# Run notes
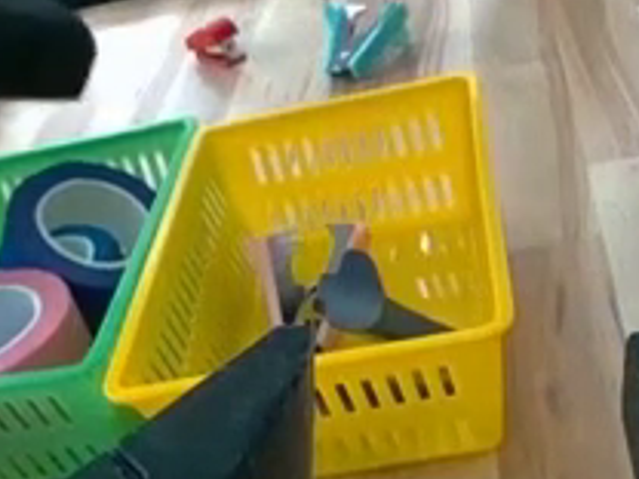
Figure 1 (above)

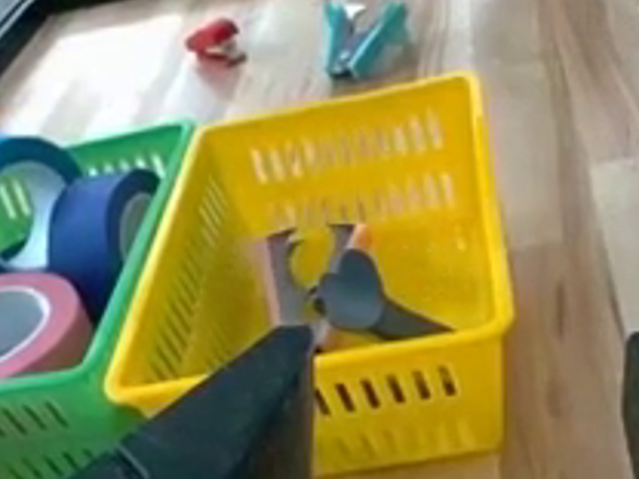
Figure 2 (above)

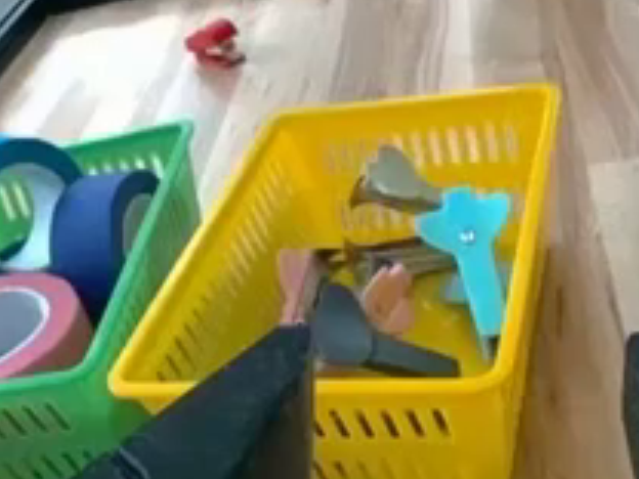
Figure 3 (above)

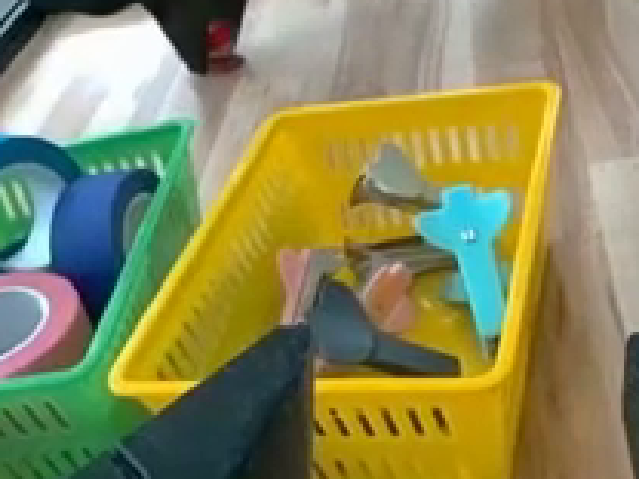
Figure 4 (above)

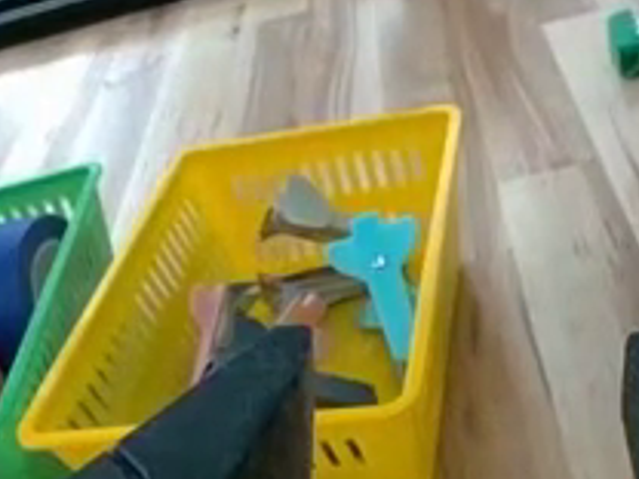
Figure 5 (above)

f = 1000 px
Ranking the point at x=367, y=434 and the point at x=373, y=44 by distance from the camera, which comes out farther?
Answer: point at x=373, y=44
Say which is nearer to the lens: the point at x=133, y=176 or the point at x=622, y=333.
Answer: point at x=622, y=333
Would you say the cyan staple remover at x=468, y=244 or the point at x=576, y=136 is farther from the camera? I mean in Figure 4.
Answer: point at x=576, y=136
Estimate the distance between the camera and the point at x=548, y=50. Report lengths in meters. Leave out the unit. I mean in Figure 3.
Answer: 0.505
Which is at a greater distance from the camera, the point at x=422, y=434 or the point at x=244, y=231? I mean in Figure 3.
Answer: point at x=244, y=231
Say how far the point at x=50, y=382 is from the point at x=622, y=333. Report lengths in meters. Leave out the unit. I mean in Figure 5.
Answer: 0.180
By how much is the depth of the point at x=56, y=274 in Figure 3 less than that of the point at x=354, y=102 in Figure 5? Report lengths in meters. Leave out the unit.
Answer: 0.160
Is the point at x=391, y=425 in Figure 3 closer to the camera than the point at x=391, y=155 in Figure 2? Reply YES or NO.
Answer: YES.
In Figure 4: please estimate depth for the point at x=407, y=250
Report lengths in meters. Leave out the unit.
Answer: 0.368
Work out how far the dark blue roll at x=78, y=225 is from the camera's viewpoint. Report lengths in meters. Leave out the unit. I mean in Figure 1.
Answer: 0.395
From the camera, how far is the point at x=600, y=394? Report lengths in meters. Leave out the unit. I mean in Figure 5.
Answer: 0.304
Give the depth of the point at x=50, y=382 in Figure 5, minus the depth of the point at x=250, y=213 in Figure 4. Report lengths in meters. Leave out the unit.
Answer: -0.068
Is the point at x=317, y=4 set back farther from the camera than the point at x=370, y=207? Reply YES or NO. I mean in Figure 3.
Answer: YES.
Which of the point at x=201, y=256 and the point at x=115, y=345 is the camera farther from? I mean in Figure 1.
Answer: point at x=201, y=256
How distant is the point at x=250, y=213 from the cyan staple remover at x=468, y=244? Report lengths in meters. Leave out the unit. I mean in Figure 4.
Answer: 0.083
